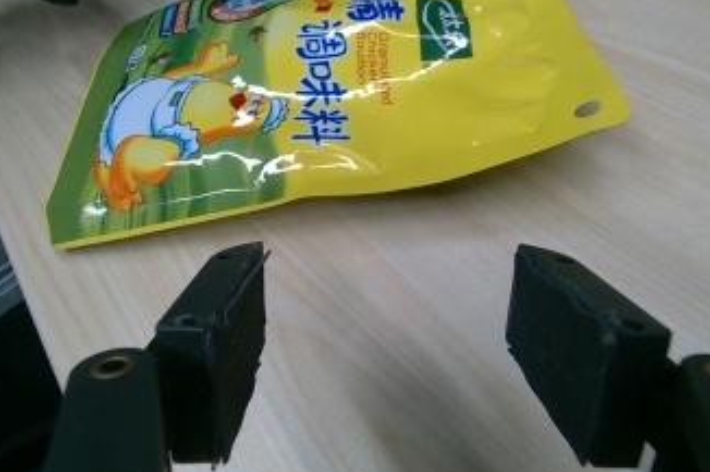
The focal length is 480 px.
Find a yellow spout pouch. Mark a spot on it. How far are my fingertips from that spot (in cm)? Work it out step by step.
Where the fingertips would meet: pixel (378, 268), depth ≈ 11.2 cm
Yellow spout pouch: pixel (282, 92), depth ≈ 17.5 cm
Forward = object depth - fingertip depth = 17.5 - 11.2 = 6.3 cm
Right of the fingertips ≈ -3.1 cm
Down from the fingertips ≈ -6.2 cm
Total distance = √(forward² + right² + down²) = √(6.3² + (-3.1)² + (-6.2)²) = 9.4 cm
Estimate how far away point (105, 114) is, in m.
0.192
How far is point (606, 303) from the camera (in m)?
0.073
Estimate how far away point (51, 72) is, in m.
0.258
